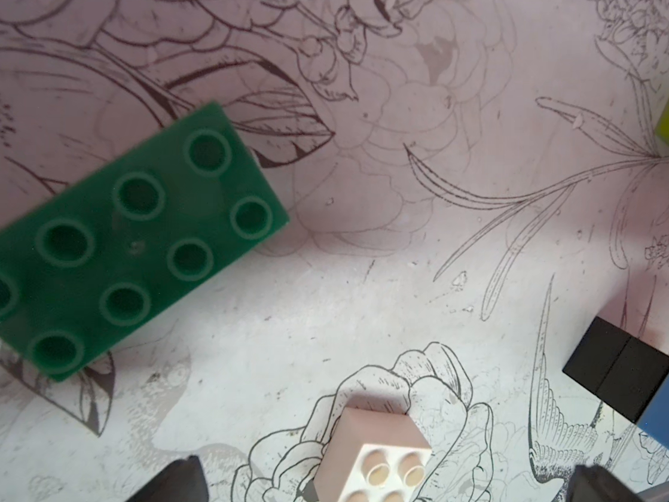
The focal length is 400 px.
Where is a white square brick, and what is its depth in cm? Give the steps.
Pixel: (370, 470)
Edge pixels: (324, 452), (416, 488)
Apparent size = √((416 - 324)² + (488 - 452)²) = 99 px
Real size ≈ 3.5 cm
Distance = focal length × real size / apparent size = 400 × 3.5 / 99 = 14.1 cm
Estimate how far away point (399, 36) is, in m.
0.119
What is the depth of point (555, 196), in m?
0.165
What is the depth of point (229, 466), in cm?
13.9
